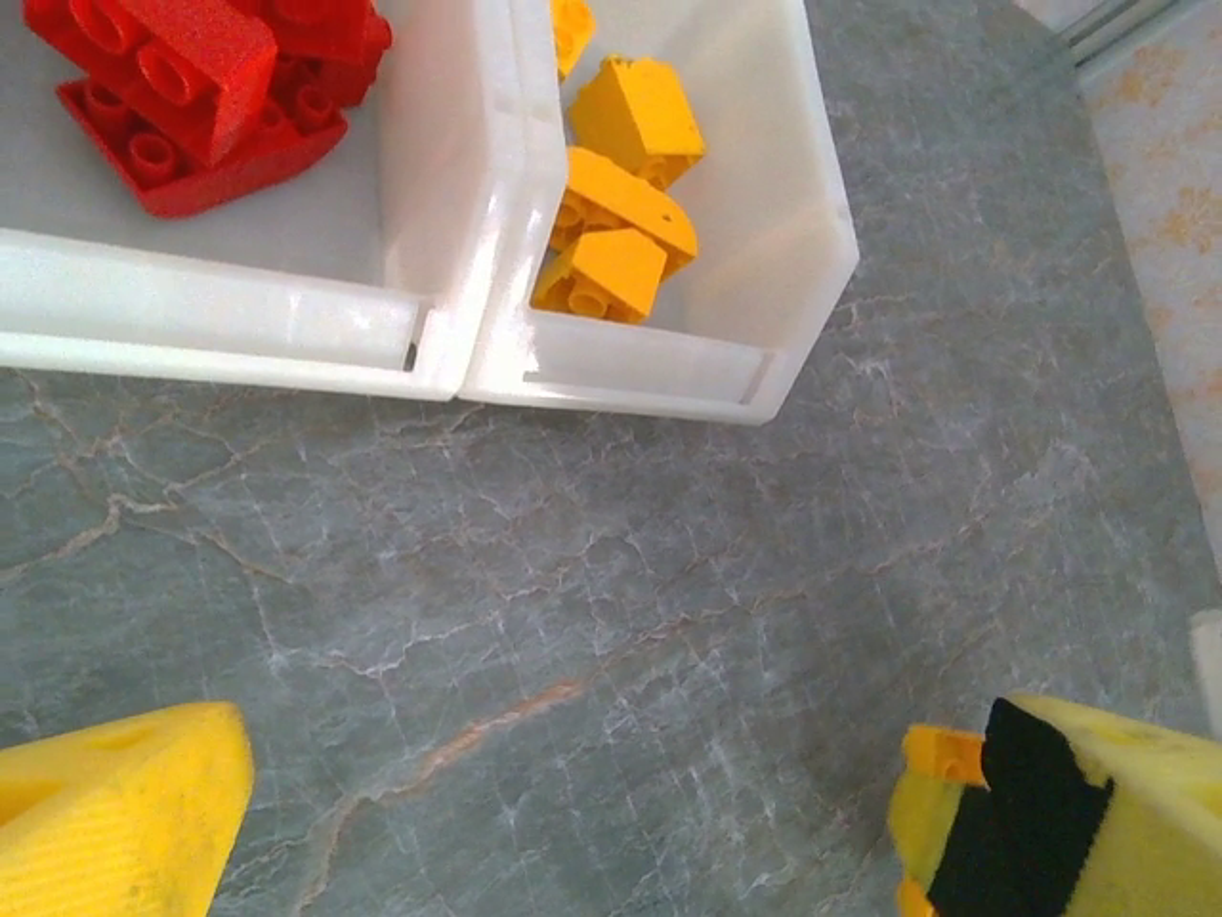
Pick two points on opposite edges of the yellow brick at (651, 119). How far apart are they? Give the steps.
Physical size ≈ 4.9 cm
Endpoints: (589, 85), (704, 149)
Size in pixels = sqrt((704 - 589)^2 + (149 - 85)^2) = 132 px
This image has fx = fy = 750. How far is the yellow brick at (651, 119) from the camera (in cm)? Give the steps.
Distance from the camera = focal length * physical size / size in pixels = 750 * 4.9 / 132 = 27.8 cm
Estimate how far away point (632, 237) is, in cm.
25.1
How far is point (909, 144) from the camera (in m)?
0.445
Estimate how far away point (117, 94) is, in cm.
17.9
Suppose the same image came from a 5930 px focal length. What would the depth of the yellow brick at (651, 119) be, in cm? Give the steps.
Distance from the camera = focal length * physical size / size in pixels = 5930 * 4.9 / 132 = 220.1 cm
